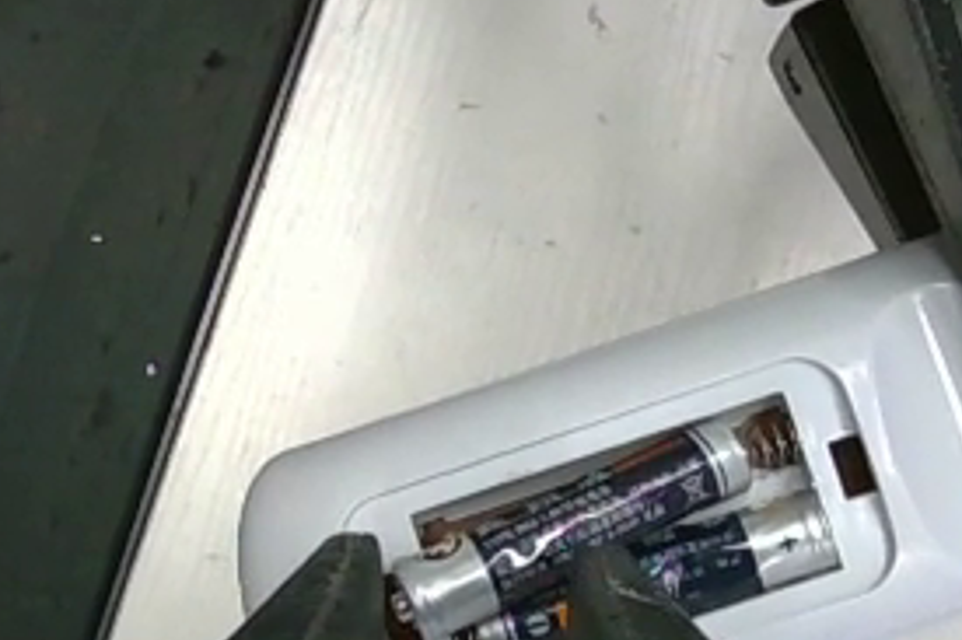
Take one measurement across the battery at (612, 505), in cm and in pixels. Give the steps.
Actual span ~ 4.8 cm
Opposite edges: (409, 607), (785, 419)
Span in the image = sqrt((785 - 409)**2 + (607 - 419)**2) = 420 px
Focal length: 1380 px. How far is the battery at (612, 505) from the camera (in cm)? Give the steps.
Depth = focal length * actual span / span in the image = 1380 * 4.8 / 420 = 15.8 cm
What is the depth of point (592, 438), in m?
0.158
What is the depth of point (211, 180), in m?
0.339
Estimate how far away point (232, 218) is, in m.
0.339
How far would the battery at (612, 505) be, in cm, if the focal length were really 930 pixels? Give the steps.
Depth = focal length * actual span / span in the image = 930 * 4.8 / 420 = 10.6 cm
